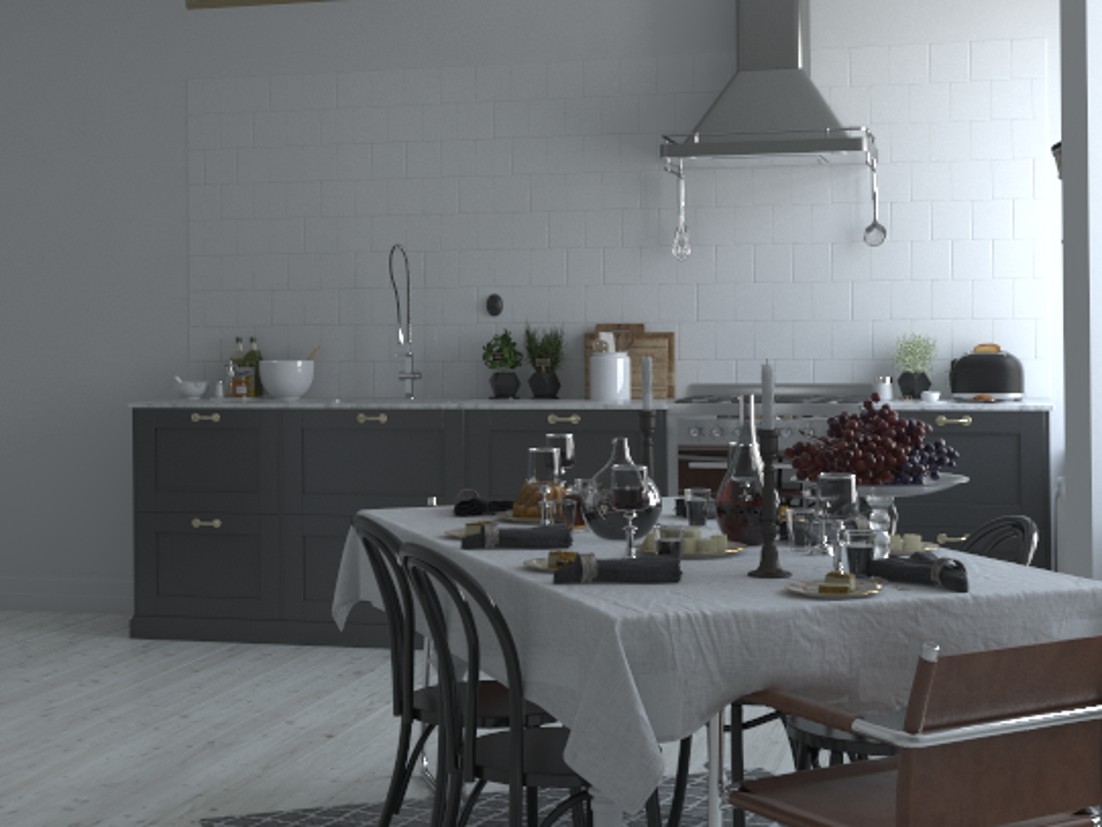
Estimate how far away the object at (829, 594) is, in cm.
343.0
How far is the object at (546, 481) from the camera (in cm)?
440.5
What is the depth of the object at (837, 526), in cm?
356.9
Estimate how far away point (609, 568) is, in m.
3.573
